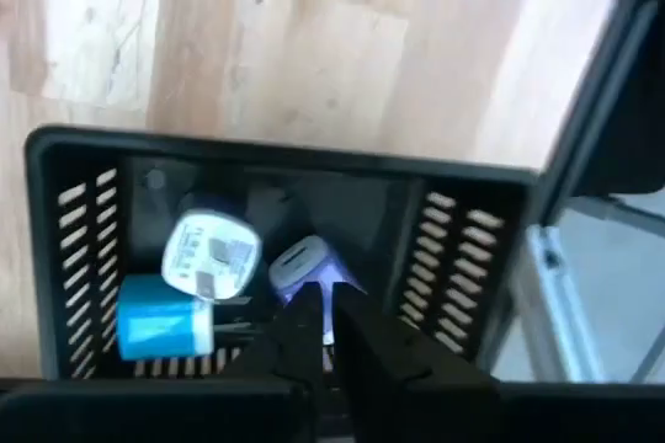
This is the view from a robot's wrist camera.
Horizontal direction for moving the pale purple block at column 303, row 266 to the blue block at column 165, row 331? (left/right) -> Left
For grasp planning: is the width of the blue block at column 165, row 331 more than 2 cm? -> Yep
